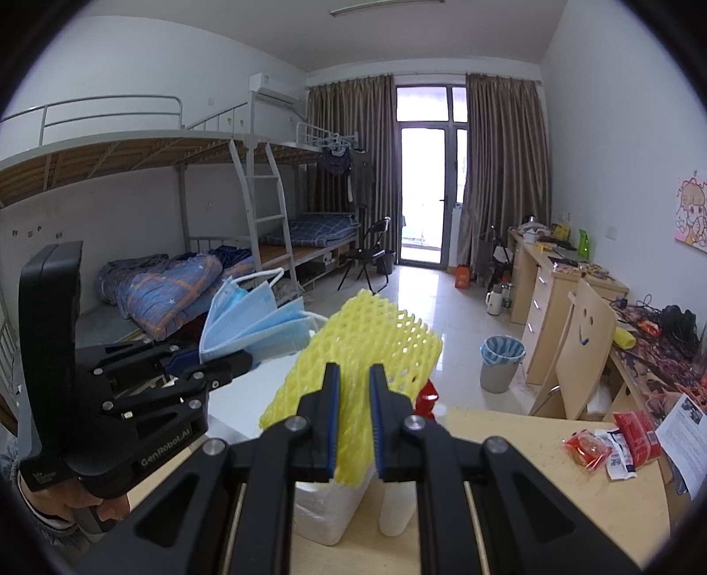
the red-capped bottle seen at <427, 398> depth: 0.5 feet
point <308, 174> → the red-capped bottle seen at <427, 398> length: 13.4 feet
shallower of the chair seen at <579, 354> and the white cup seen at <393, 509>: the white cup
